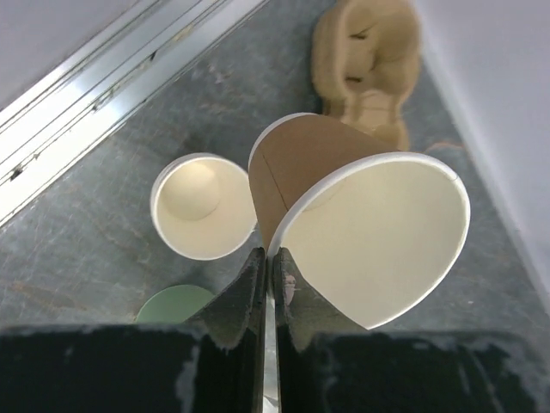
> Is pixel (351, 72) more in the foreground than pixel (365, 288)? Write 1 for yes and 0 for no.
0
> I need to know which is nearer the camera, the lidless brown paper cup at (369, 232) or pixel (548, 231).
the lidless brown paper cup at (369, 232)
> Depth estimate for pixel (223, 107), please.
16.2 inches
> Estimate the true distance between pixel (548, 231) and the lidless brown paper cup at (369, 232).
22.0 inches
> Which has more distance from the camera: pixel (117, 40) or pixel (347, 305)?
pixel (117, 40)
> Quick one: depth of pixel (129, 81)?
15.1 inches
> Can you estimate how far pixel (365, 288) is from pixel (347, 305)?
0.5 inches
